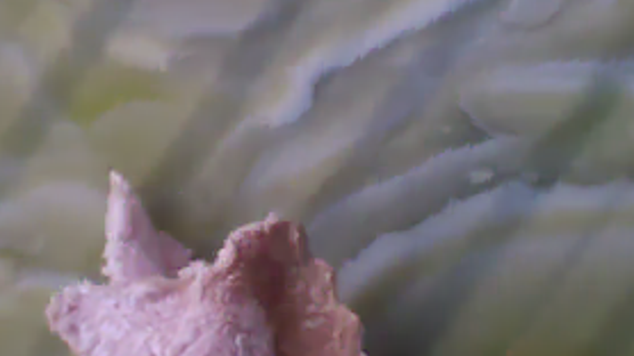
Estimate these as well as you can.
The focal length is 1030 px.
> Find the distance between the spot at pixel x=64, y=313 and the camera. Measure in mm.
around 205 mm
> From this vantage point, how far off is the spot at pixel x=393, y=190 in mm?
around 276 mm
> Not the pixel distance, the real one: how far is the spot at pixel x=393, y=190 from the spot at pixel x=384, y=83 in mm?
around 29 mm
